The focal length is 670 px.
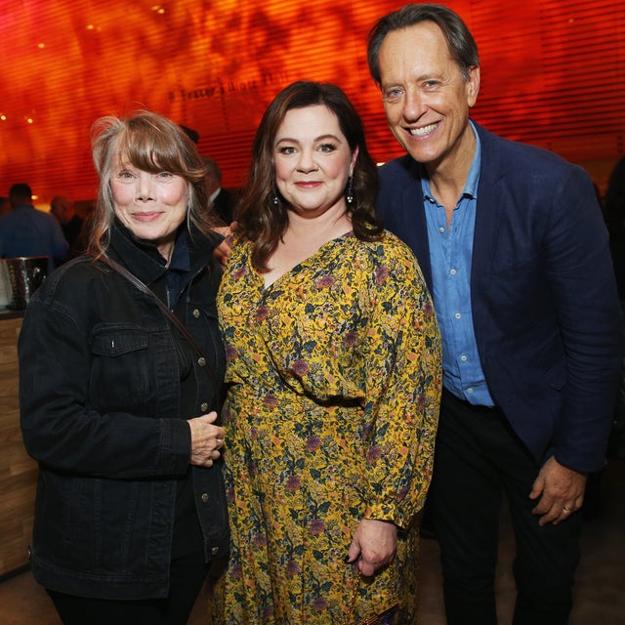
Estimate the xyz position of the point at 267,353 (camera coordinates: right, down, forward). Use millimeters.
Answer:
(-120, 107, 1758)

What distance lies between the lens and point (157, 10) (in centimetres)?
708

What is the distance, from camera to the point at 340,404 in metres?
1.75

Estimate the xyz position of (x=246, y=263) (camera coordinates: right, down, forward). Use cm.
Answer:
(-18, -14, 187)

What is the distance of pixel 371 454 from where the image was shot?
5.58 ft

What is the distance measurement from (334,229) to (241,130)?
534 centimetres

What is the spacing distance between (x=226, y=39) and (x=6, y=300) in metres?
4.34

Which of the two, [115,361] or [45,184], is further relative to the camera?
[45,184]

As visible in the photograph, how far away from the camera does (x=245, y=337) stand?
1.76 metres

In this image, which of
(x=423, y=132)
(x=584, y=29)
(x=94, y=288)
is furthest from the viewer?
(x=584, y=29)

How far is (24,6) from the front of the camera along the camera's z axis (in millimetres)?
8125

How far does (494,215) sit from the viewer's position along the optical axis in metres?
1.75

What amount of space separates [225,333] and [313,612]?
2.57 ft

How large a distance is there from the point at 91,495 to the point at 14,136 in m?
8.48

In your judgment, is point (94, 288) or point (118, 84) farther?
point (118, 84)

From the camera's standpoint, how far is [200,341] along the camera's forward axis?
1.70 meters

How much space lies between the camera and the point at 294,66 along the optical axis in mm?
6258

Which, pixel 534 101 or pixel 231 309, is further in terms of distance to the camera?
pixel 534 101

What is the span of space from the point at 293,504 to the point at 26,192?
4.90 meters

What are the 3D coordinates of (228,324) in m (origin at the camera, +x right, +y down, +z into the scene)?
(-0.23, 0.03, 1.78)

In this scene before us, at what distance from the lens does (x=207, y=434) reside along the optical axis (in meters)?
1.60

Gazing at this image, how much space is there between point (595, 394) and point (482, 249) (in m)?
0.48

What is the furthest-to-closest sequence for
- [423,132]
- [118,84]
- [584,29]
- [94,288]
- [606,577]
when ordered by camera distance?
[118,84], [584,29], [606,577], [423,132], [94,288]
